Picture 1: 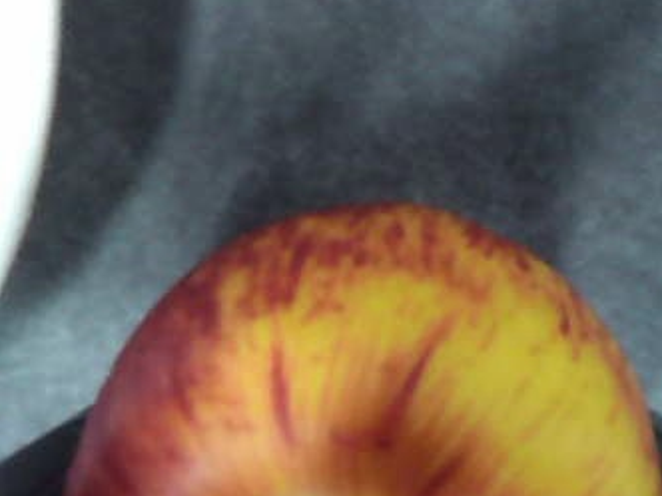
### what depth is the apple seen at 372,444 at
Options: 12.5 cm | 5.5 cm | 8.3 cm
8.3 cm

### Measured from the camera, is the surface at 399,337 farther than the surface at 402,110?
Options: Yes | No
No

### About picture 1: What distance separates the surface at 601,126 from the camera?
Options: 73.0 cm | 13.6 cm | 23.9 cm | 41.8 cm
13.6 cm

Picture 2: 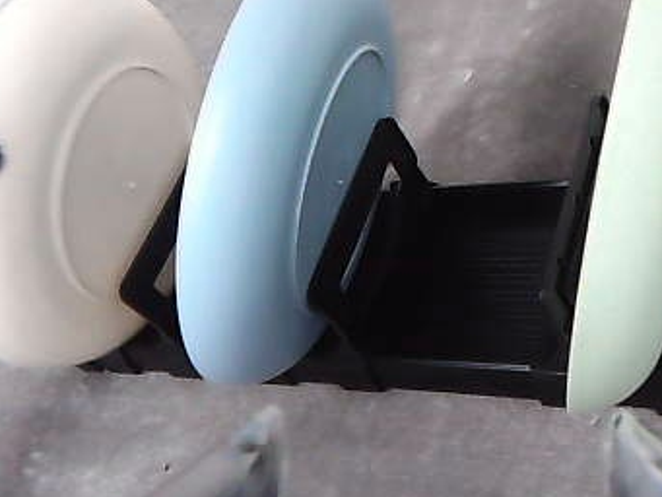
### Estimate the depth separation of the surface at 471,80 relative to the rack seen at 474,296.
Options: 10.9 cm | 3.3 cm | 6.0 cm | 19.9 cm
10.9 cm

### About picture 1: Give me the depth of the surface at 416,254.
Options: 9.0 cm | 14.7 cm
9.0 cm

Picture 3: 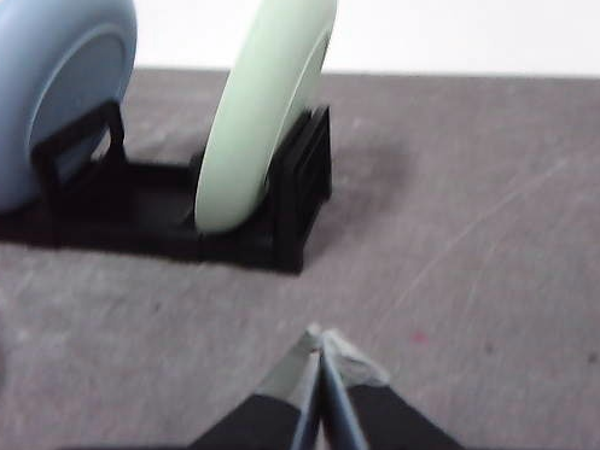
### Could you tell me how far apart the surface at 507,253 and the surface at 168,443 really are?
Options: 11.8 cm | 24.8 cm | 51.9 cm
24.8 cm

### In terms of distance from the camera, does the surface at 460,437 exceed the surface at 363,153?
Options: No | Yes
No

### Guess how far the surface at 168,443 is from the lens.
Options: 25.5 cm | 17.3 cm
25.5 cm

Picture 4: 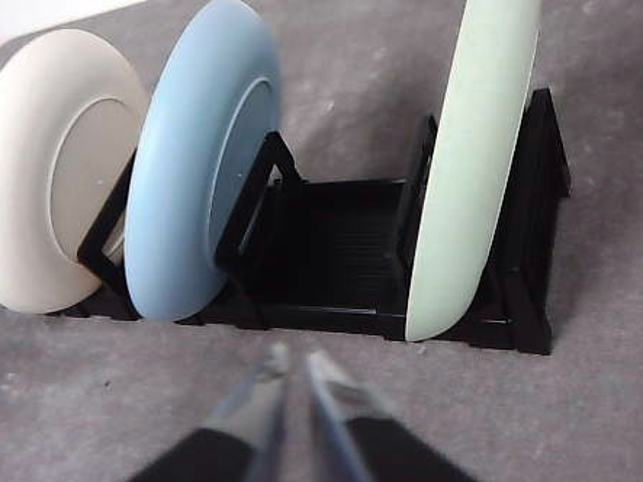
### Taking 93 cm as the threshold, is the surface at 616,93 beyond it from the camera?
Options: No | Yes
No

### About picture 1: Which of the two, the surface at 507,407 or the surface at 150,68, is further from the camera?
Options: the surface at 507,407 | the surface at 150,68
the surface at 150,68

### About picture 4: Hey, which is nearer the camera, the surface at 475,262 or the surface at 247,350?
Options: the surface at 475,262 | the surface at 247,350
the surface at 475,262

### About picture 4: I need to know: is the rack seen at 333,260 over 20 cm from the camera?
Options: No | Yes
Yes

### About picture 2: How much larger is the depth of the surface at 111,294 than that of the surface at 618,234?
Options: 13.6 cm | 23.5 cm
23.5 cm

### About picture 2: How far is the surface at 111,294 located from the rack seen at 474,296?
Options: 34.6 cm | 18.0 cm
18.0 cm

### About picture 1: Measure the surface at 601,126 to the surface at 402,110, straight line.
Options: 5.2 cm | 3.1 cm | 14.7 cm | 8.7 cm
3.1 cm

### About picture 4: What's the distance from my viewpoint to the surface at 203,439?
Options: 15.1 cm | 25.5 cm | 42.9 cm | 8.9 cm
8.9 cm

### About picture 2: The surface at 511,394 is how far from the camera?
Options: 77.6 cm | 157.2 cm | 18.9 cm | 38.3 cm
38.3 cm

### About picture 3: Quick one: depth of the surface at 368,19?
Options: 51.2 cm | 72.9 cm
72.9 cm

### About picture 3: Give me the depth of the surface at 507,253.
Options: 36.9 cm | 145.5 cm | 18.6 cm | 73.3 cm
36.9 cm

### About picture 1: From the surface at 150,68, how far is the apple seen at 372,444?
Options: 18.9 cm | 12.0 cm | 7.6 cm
7.6 cm

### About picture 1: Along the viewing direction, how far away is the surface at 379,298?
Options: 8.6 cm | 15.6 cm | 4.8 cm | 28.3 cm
8.6 cm

